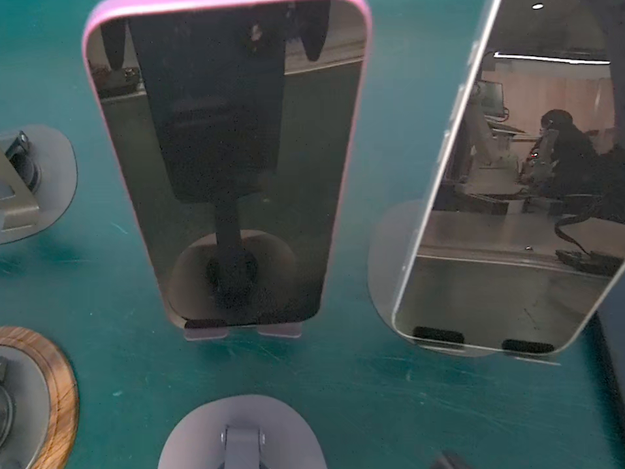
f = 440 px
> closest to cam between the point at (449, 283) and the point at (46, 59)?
point at (449, 283)
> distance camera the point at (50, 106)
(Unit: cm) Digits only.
28.4
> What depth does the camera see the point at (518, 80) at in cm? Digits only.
14.3
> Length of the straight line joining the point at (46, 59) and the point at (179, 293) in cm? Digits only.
24.2
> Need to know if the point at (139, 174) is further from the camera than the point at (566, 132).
No
